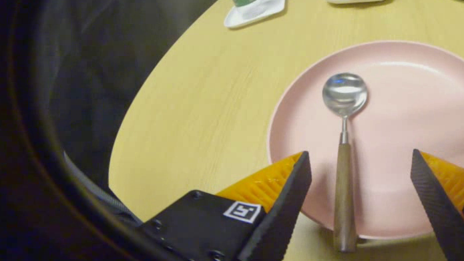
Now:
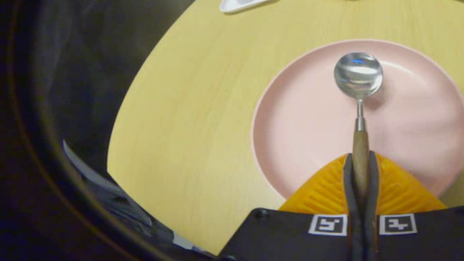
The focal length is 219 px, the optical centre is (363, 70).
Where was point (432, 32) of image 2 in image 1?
[448, 33]
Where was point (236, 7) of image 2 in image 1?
[241, 21]
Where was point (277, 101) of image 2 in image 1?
[294, 109]
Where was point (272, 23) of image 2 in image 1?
[281, 34]
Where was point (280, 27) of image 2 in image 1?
[289, 38]
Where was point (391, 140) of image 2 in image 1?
[427, 142]
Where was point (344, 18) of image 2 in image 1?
[357, 25]
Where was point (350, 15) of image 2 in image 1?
[362, 22]
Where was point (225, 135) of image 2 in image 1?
[235, 150]
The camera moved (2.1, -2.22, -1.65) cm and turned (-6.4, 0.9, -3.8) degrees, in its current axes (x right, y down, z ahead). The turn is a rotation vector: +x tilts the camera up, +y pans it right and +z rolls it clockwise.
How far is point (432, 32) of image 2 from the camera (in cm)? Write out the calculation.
Match in image 1: (448, 33)
Lens distortion: too large to triangulate
Depth by eye ≈ 30.2 cm
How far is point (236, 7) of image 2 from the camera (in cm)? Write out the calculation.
Match in image 1: (241, 21)
Lens distortion: too large to triangulate
Depth by eye ≈ 38.6 cm
